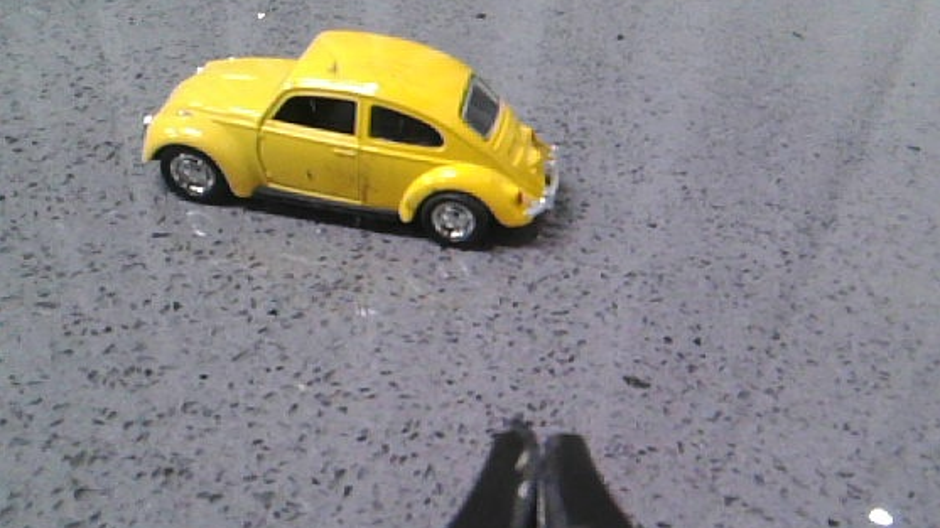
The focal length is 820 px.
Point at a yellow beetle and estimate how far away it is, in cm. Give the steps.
Pixel: (377, 122)
Opposite edges: (170, 97), (556, 163)
Apparent span = √((556 − 170)² + (163 − 97)²) = 392 px
True span ≈ 10.3 cm
Depth = focal length × true span / apparent span = 820 × 10.3 / 392 = 21.5 cm
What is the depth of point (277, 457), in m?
0.162
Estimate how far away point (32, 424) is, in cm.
16.0
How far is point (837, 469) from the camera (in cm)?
18.0
